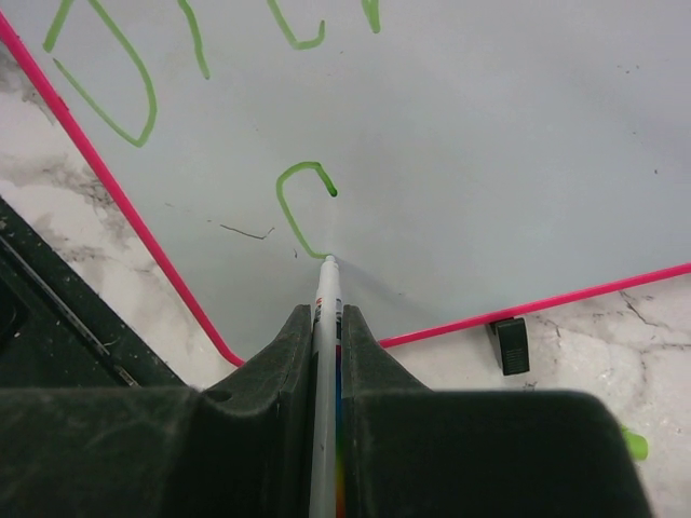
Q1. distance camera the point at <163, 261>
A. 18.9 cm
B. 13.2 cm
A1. A.

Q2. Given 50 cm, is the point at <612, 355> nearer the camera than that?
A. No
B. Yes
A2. B.

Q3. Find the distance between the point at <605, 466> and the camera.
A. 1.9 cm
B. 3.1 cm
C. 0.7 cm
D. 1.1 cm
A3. B.

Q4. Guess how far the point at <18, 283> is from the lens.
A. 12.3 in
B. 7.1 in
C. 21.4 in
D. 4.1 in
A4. A.

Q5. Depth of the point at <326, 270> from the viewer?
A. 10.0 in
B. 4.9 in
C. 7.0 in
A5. C.

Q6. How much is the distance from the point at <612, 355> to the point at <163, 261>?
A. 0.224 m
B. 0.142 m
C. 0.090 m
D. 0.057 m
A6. A.

